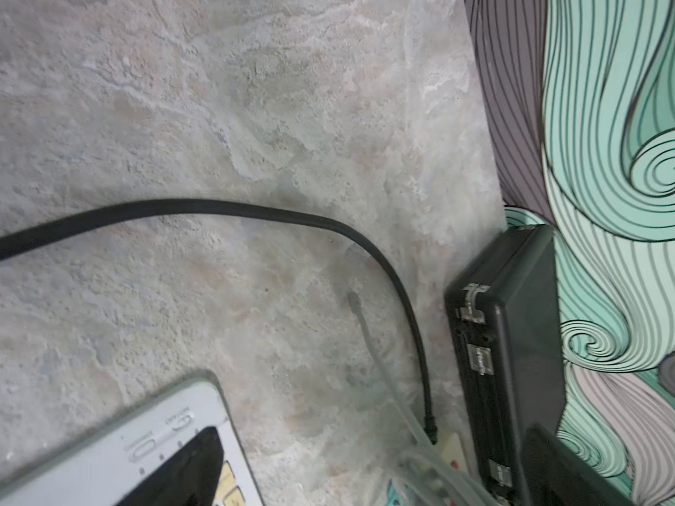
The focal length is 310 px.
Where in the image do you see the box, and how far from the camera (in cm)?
(505, 360), 29.2 cm

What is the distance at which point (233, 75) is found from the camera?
7.17 inches

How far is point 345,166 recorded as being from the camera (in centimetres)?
23.5

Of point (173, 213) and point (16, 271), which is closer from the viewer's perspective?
point (16, 271)

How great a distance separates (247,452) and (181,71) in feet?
0.646

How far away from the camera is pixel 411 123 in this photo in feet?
0.941

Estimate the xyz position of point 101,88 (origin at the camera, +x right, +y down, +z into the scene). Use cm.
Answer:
(-10.0, -6.6, 14.7)

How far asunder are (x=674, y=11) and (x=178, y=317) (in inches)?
19.21

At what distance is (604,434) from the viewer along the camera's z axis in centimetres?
57.5

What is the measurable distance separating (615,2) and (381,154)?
300 mm

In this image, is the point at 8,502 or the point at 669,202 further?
the point at 669,202

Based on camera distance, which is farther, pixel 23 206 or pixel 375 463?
pixel 375 463

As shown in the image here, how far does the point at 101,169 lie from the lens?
0.481 ft

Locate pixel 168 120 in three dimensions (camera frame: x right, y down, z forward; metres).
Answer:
(-0.081, -0.061, 0.163)

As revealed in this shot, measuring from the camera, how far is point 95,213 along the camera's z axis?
143mm

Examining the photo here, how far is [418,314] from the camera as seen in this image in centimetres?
29.5

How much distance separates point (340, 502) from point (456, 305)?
0.191m

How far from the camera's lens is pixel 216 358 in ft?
0.578

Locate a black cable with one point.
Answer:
(271, 217)
